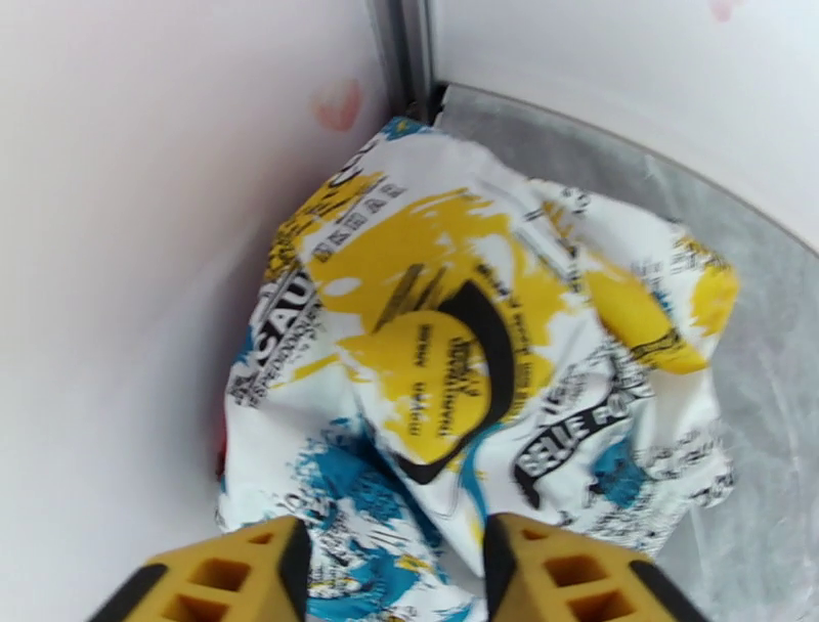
### What move in the plane perpendicular to the gripper's axis makes the tool tip face the printed cloth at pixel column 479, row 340 head-on? [cm] Use a full sentence.
Lining the jaws up with the printed cloth requires a translation of 2.5 cm to the right and 1.5 cm up.

### What's the z-distance of the printed cloth from the camera? [cm] Use a full sentence.
The printed cloth has a depth from the camera of 14.0 cm.

